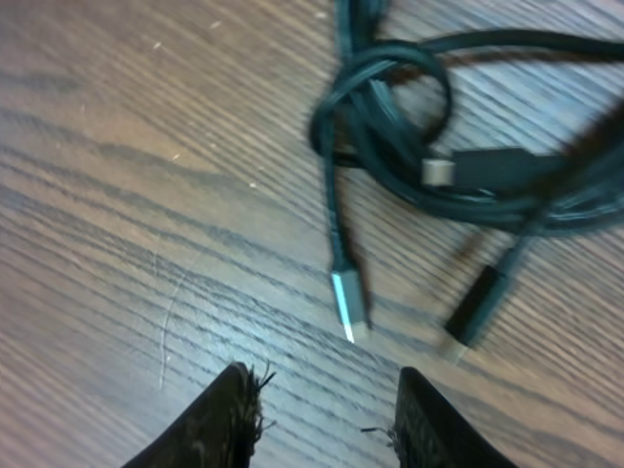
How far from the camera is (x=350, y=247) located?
0.158 meters

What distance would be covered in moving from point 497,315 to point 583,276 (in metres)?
0.032

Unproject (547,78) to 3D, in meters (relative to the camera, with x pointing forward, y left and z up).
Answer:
(0.133, -0.077, 0.051)

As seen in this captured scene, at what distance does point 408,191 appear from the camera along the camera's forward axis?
0.465ft

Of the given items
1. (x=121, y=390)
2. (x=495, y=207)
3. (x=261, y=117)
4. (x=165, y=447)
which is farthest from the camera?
(x=121, y=390)

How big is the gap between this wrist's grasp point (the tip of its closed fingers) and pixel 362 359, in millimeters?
72

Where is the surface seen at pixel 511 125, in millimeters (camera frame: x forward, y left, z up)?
(138, -67, 36)

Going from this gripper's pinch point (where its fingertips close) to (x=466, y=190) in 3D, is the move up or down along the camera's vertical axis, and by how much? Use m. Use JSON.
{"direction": "up", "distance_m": 0.049}

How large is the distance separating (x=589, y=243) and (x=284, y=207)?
4.25 inches

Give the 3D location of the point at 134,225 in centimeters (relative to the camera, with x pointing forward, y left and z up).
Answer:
(17.7, 7.3, 0.4)

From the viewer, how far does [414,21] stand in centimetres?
14.0

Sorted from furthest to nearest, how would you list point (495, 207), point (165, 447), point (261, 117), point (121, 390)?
point (121, 390), point (261, 117), point (495, 207), point (165, 447)

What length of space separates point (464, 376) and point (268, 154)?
0.111m

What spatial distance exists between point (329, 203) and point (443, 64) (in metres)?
0.061

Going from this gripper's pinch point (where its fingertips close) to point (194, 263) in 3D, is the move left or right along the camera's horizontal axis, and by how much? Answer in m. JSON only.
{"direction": "left", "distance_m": 0.052}

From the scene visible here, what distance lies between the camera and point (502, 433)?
6.13 inches

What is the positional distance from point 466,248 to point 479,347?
37 mm

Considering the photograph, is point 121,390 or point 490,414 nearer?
point 490,414

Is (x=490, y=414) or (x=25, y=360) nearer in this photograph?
(x=490, y=414)

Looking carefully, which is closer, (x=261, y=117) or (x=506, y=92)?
(x=506, y=92)

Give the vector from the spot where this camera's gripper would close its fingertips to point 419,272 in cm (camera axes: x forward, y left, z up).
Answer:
(5.8, -3.5, 2.0)

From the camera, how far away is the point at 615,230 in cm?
13.6

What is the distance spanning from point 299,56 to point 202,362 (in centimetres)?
12.8

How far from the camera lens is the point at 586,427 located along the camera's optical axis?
14.8 centimetres

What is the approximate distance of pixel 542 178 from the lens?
0.445 feet

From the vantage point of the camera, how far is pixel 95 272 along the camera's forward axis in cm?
18.5

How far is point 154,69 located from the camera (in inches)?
6.46
